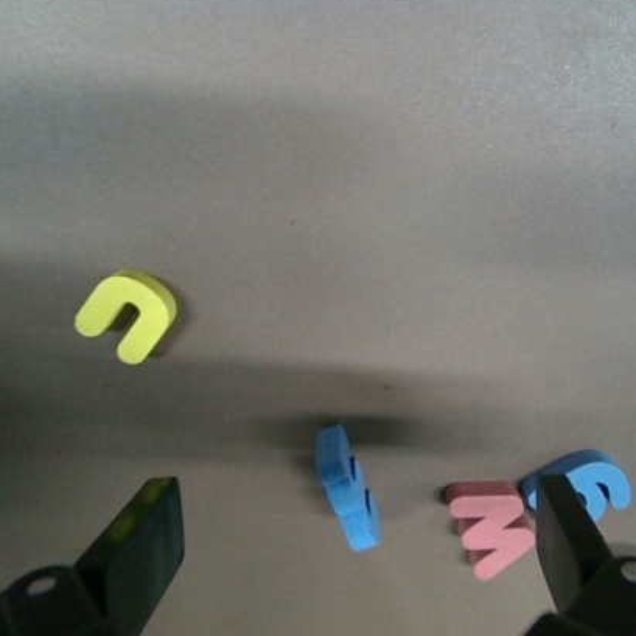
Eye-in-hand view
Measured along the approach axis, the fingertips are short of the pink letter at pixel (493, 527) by 4 cm.
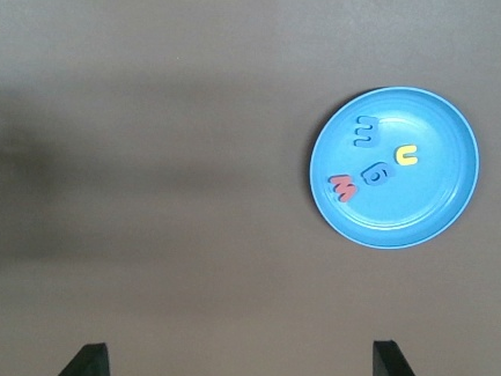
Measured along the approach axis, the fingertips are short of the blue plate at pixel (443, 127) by 37 cm.
